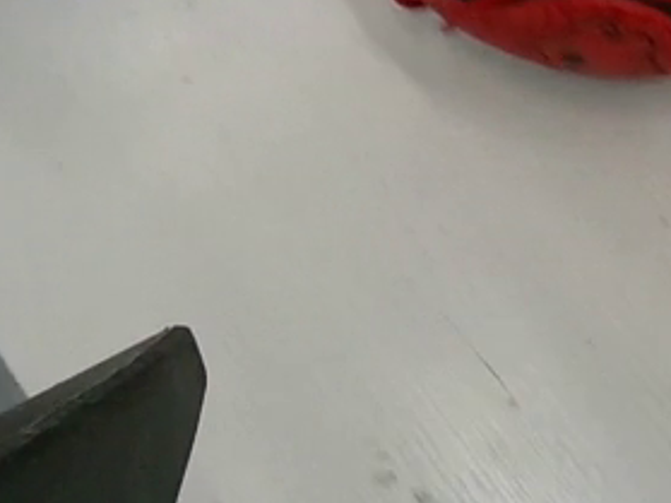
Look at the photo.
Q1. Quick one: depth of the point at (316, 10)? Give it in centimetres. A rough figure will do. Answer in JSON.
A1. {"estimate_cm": 38}

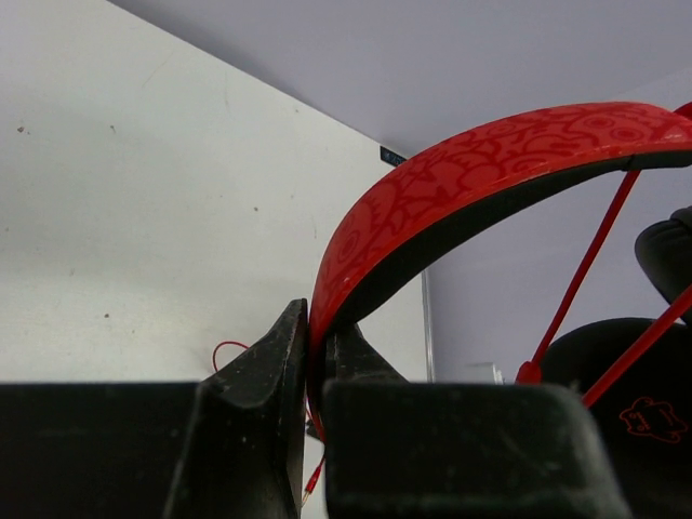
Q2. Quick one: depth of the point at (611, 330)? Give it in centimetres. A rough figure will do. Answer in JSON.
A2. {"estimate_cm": 16}

